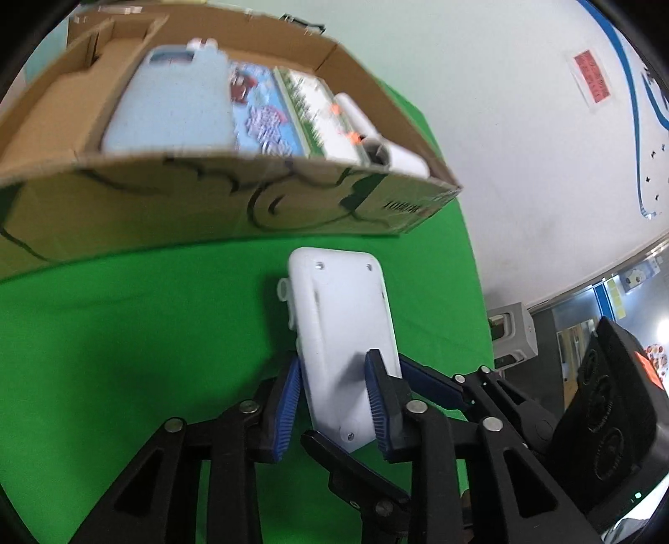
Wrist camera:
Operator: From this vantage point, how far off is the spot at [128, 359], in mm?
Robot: Roughly 89 millimeters.
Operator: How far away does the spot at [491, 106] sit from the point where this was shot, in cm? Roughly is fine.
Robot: Roughly 62 centimeters.
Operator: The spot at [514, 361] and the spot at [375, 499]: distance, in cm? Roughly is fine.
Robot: Roughly 177 centimeters.
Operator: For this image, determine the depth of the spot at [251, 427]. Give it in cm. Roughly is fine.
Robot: Roughly 7 centimeters.
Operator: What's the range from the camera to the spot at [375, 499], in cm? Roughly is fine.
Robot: Roughly 7 centimeters.
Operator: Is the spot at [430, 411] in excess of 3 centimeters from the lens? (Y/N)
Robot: Y.
